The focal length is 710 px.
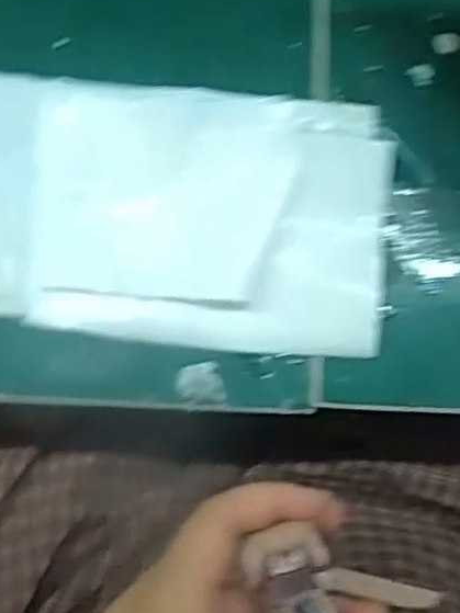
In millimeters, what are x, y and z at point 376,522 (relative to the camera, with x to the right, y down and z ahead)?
(80, 118, 403)

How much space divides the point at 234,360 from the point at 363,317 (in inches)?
2.10

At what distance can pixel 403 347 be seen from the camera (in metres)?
0.287

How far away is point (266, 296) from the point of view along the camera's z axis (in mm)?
280

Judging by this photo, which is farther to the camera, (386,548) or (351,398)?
(386,548)

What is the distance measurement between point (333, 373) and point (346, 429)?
0.242m

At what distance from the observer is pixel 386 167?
0.280m

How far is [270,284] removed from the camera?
281 mm

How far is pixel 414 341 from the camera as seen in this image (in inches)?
11.34

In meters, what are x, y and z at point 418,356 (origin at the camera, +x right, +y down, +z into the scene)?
(0.074, 0.020, 0.288)

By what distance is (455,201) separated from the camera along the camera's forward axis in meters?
0.299

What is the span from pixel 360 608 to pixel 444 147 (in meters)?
0.185

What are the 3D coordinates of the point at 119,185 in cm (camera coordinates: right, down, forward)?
(-4.4, -4.8, 27.6)

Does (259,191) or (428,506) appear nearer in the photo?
(259,191)

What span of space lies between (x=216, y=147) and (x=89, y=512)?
0.738ft

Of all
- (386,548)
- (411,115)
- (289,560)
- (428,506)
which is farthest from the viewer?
(428,506)

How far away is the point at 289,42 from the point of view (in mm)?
298

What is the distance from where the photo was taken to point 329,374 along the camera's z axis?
284 millimetres

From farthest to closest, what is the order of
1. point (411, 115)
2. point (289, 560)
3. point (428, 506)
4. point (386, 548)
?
point (428, 506)
point (386, 548)
point (411, 115)
point (289, 560)

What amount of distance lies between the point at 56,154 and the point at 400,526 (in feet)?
0.895

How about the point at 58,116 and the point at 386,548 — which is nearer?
the point at 58,116

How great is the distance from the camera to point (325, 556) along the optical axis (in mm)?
276

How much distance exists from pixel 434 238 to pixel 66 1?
182mm
